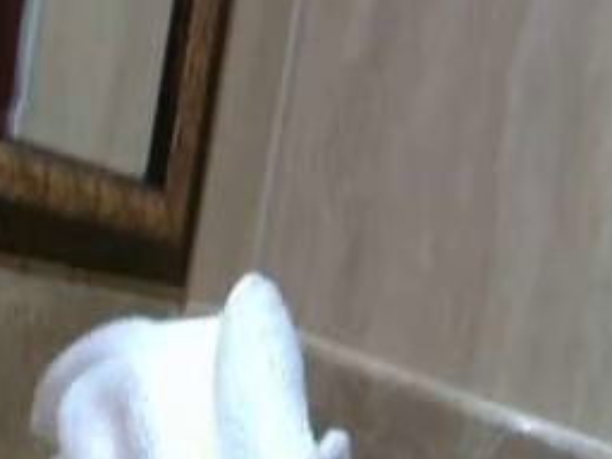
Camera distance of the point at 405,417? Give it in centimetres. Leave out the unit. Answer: 49.8
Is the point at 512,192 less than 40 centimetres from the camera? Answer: No
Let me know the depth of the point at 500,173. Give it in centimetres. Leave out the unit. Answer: 50.8
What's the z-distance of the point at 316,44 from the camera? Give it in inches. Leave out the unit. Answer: 23.5
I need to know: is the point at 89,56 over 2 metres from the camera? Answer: No
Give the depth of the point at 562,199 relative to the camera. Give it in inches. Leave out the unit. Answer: 19.1
